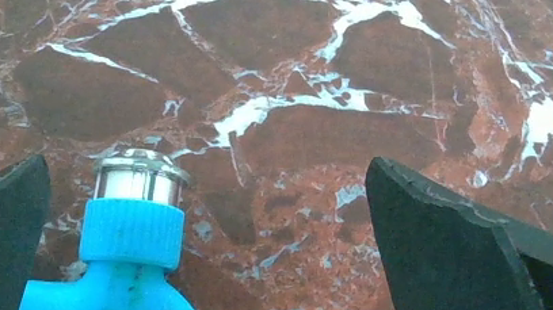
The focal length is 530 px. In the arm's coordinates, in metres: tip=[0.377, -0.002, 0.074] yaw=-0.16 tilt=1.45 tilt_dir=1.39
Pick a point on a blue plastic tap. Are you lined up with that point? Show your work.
Blue plastic tap: at (124, 278)
Going straight down, the gripper lands at: (171, 224)
Offset right in the image ≈ -0.015 m
Offset up in the image ≈ -0.019 m
Image right, in the arm's axes = (cos(yaw), sin(yaw)) = (cos(-0.16), sin(-0.16)) = (0.987, -0.159)
Image up, in the arm's axes = (-sin(yaw), cos(yaw)) = (0.159, 0.987)
Move = offset right × image right + offset up × image up = -0.015 × (0.987, -0.159) + (-0.019) × (0.159, 0.987) = (-0.018, -0.016) m
Target = tip + move = (0.377, -0.002) + (-0.018, -0.016) = (0.359, -0.018) m
Length of the move = √((-0.018)² + (-0.016)²) = 0.024 m
Lined up (within 0.02 m)? 0.024 ≥ 0.02, so no
